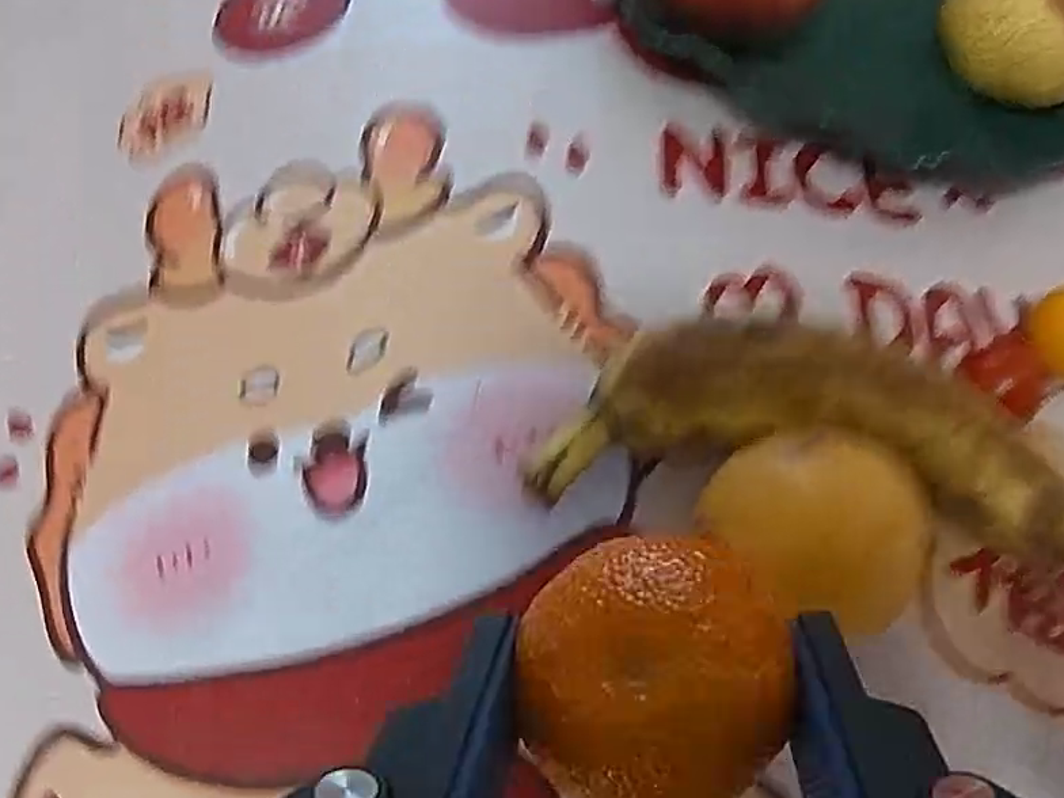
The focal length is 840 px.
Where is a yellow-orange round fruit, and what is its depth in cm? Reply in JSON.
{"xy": [817, 525], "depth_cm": 17.5}
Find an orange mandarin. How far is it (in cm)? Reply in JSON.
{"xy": [657, 677], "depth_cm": 10.1}
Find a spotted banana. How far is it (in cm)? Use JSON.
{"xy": [838, 403], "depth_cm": 20.2}
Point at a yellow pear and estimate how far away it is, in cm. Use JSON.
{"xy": [1023, 30], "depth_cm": 26.4}
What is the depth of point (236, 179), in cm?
24.0
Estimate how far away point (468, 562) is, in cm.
20.4
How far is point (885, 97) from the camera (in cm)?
29.1
